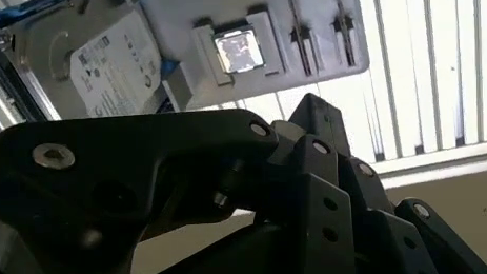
Depth reading at the small square processor chip (inches)?
13.3
Determine the physical width of the small square processor chip. I need it in inches.
1.3
